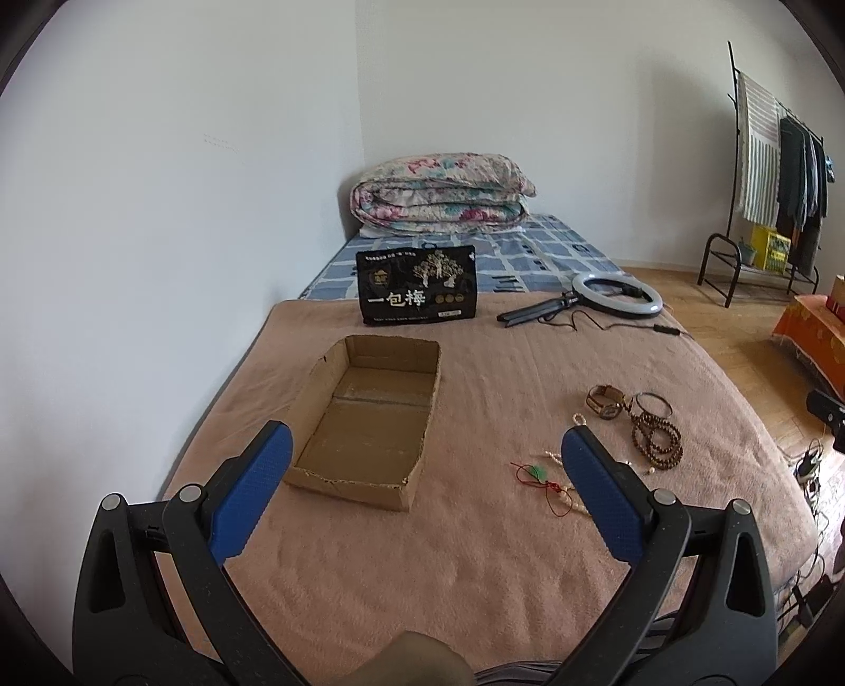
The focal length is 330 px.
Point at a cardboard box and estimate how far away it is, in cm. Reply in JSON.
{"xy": [359, 418], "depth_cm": 43.8}
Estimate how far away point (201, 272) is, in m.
0.460
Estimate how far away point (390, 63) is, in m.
1.240
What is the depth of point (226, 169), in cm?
49.1
